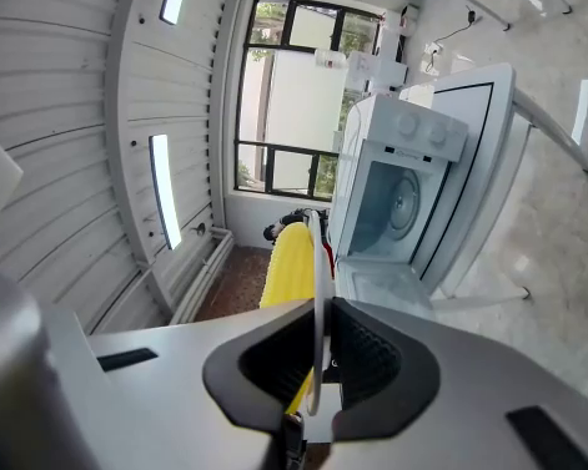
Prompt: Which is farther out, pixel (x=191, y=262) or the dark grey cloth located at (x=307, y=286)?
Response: dark grey cloth not visible

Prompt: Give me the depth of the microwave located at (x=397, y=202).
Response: 1.8 ft

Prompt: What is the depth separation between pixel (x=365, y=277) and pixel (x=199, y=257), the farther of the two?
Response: 9.7 ft

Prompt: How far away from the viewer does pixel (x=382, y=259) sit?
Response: 1.7 ft

